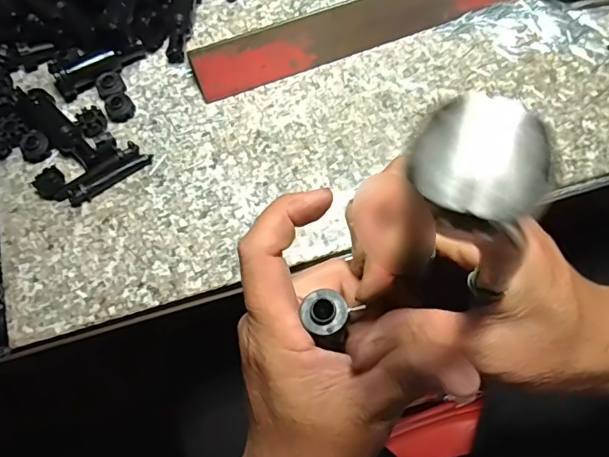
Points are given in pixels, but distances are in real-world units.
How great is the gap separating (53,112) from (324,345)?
0.892 feet

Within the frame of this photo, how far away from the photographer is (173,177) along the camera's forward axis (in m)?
0.355

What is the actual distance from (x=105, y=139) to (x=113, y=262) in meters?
0.084

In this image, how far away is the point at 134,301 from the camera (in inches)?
12.65

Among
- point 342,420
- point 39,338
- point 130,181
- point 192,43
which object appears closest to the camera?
point 342,420

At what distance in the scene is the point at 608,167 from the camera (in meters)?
0.345

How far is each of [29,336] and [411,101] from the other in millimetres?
296

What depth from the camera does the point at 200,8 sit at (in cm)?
41.4

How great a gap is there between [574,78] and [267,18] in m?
0.236

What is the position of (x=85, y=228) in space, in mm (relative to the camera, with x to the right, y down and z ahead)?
(-144, 0, 343)

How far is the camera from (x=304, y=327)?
0.197 metres

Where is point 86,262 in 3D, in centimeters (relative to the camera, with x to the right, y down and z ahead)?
(-14.0, 2.2, 33.4)

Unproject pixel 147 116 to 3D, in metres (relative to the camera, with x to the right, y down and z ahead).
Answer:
(-0.112, -0.080, 0.375)

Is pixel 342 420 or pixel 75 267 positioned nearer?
pixel 342 420

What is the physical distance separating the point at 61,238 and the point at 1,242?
0.038 m

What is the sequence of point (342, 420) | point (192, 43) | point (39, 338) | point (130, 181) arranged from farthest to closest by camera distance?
point (192, 43) > point (130, 181) > point (39, 338) > point (342, 420)

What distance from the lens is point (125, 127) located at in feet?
1.220

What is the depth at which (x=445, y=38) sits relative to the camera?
0.392 meters

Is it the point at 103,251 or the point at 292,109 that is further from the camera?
the point at 292,109

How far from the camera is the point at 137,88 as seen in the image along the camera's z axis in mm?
386

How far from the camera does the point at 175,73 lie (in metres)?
0.390

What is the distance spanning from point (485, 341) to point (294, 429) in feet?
0.265

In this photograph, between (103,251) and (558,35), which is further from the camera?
(558,35)
